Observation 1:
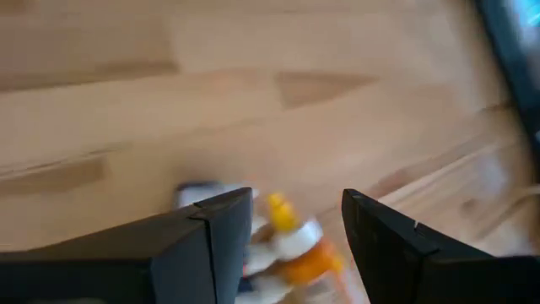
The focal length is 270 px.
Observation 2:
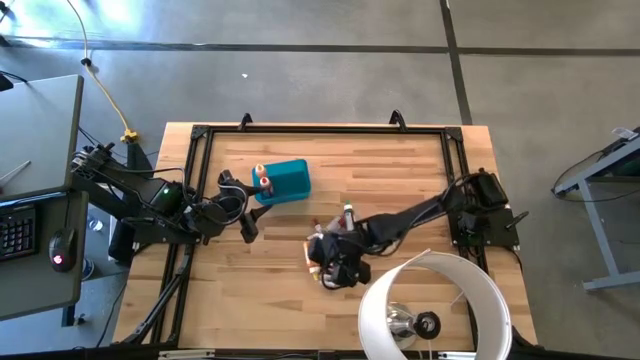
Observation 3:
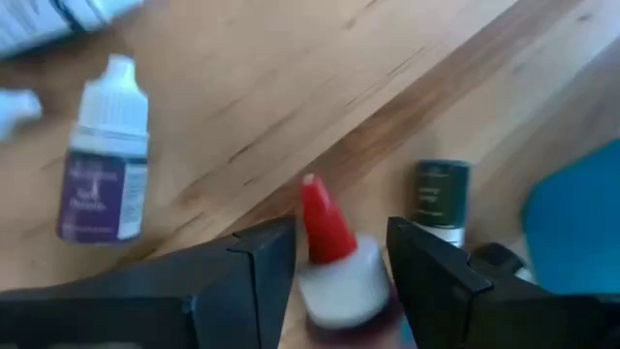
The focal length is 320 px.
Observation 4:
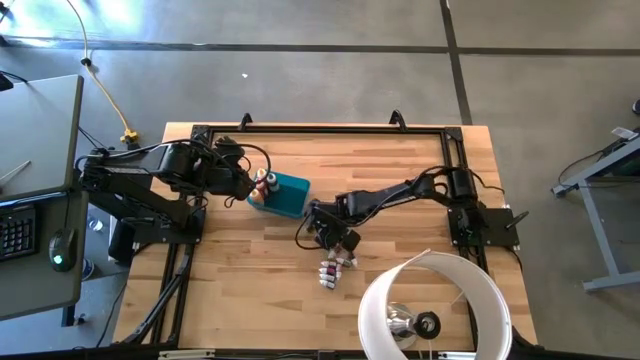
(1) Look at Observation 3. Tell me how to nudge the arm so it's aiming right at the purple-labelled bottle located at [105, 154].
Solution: 0.065 m to the left, 0.033 m up
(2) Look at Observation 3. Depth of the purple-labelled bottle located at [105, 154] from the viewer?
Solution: ~0.081 m
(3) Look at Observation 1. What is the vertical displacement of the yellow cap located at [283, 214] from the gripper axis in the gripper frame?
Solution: 0.047 m down
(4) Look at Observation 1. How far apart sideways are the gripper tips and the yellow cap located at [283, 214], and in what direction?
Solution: 0.005 m to the left
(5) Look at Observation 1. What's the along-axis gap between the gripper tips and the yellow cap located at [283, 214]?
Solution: ~0.061 m
